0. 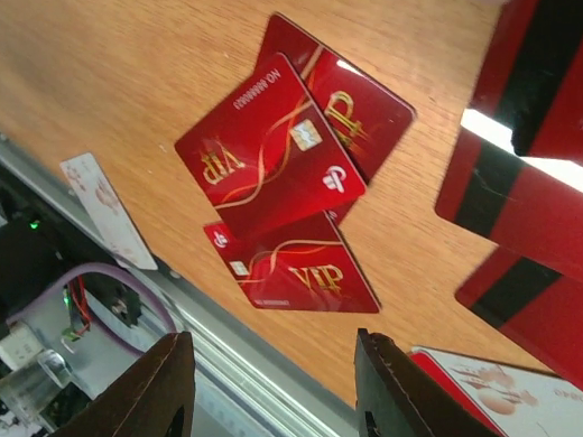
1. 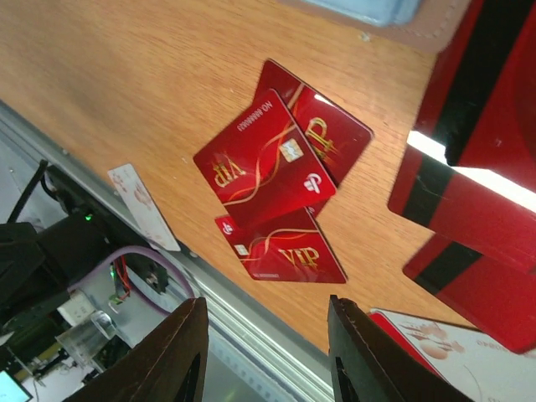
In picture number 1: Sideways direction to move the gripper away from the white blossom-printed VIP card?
right
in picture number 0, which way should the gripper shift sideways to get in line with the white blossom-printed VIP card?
left
